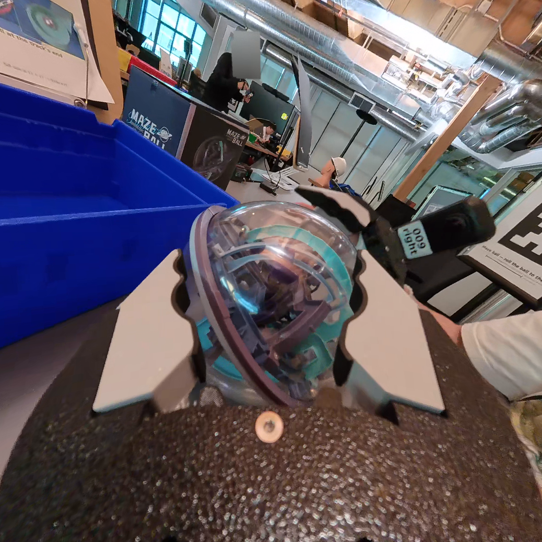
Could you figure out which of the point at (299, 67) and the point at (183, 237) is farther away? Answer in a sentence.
Depth comparison of the point at (299, 67) and the point at (183, 237): the farther is the point at (299, 67).
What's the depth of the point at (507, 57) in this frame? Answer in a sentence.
The point at (507, 57) lies at roughly 243.3cm from the camera.
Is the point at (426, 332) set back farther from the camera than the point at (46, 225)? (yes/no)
no
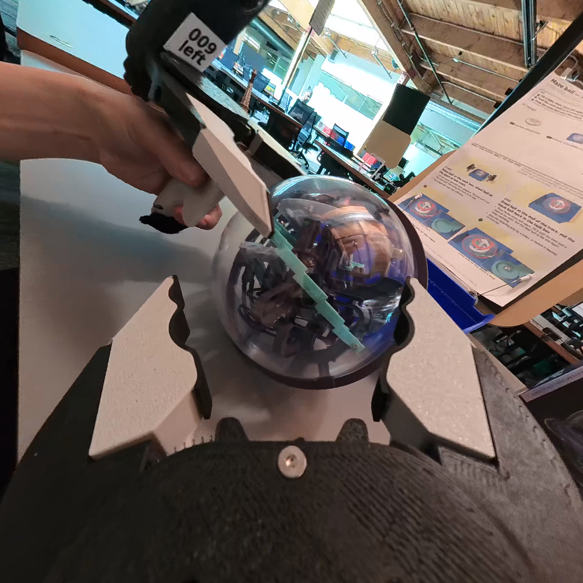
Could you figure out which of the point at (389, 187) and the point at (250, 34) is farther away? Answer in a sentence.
Depth comparison of the point at (389, 187) and the point at (250, 34): the farther is the point at (250, 34).
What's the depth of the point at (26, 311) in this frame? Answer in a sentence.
The point at (26, 311) lies at roughly 15.4cm from the camera.
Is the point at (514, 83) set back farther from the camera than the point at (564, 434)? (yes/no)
yes
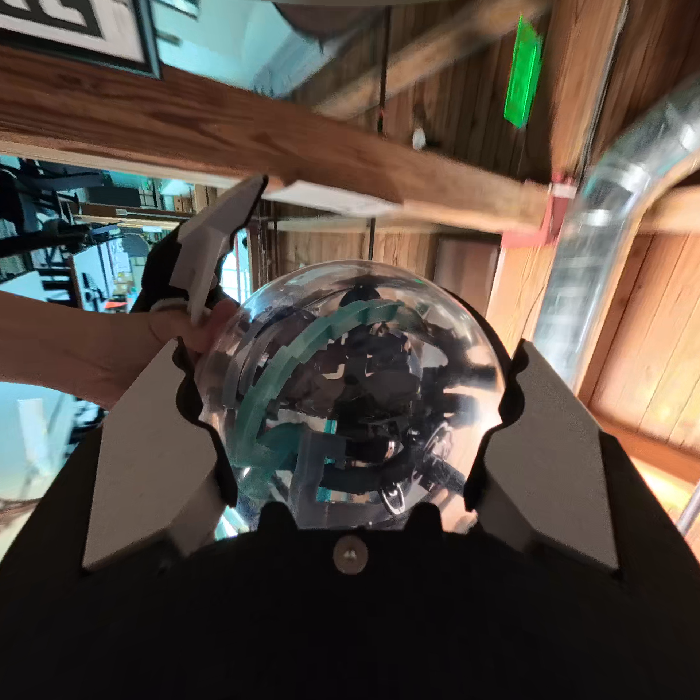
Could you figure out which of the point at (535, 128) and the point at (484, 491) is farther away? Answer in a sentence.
Depth comparison of the point at (535, 128) and the point at (484, 491): the farther is the point at (535, 128).
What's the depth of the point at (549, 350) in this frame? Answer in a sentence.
The point at (549, 350) lies at roughly 136.2cm from the camera.
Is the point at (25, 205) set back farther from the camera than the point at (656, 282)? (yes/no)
yes
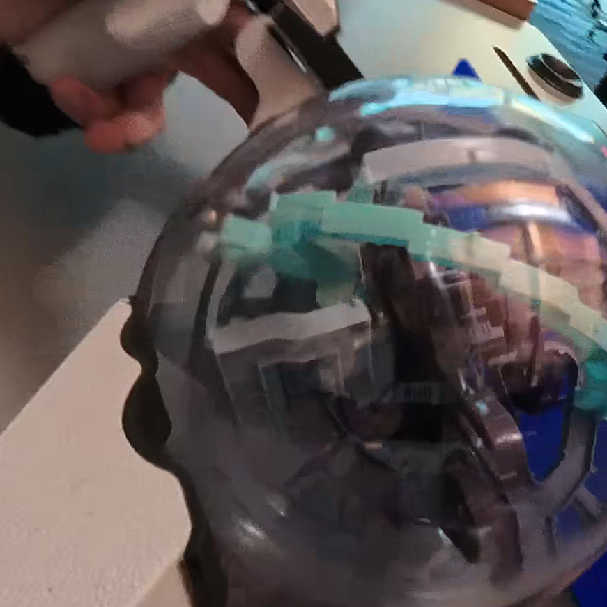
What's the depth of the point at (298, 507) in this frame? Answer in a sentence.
The point at (298, 507) lies at roughly 12.9cm from the camera.
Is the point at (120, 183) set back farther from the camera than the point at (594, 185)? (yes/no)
yes
